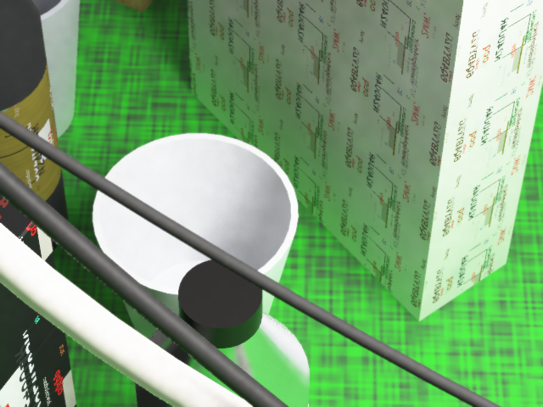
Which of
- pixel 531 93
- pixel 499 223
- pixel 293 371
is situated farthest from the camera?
pixel 499 223

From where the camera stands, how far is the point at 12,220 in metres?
0.577

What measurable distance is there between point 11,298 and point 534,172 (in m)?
0.366

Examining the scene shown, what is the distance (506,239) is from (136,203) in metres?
0.472

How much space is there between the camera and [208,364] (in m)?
0.404

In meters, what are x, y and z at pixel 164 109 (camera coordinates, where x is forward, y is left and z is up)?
(0.895, 0.057, 0.049)

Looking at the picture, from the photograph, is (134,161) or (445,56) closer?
(445,56)

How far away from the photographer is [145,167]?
0.779 metres

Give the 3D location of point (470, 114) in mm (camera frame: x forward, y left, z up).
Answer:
(706, -83, 37)

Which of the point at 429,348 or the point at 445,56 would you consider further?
the point at 429,348

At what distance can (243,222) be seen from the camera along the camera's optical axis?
2.635 feet

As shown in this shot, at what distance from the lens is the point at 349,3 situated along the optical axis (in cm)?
71.5

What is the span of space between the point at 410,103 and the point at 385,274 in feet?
0.417

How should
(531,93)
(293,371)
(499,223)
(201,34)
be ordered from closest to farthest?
1. (293,371)
2. (531,93)
3. (499,223)
4. (201,34)

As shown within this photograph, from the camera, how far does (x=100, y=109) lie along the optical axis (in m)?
0.894

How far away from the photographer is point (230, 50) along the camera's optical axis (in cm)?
83.5

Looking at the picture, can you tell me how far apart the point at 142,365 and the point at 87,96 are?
1.646ft

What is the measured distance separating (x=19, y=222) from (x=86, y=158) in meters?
0.299

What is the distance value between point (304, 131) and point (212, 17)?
0.075 metres

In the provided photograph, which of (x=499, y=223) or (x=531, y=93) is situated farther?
(x=499, y=223)

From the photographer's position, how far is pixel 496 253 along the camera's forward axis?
2.684 ft

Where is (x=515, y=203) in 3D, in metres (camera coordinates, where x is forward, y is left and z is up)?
(0.794, -0.114, 0.000)

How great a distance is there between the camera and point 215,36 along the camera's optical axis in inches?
33.13
